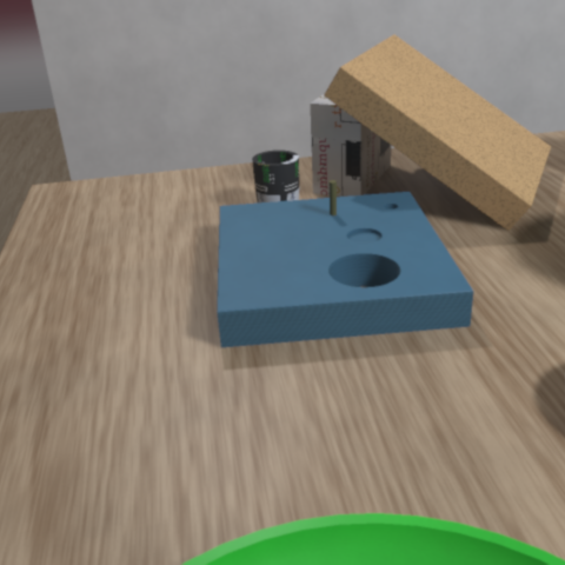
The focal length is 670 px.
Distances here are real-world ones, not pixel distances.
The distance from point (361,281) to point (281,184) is 12.8 cm.
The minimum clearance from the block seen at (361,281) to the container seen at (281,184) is 2.2 cm.
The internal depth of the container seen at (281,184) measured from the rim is 4.2 cm.
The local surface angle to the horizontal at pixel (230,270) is 0 degrees.
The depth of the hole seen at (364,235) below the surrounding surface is 0.3 cm.
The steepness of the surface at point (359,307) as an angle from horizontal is 90 degrees.
